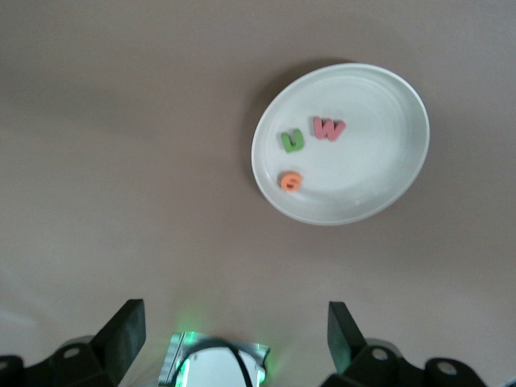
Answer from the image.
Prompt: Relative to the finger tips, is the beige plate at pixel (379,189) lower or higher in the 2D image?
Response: higher

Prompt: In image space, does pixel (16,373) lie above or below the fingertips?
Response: below

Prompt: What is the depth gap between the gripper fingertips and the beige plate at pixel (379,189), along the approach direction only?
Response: approximately 9.3 in

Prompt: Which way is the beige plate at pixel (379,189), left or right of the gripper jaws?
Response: right

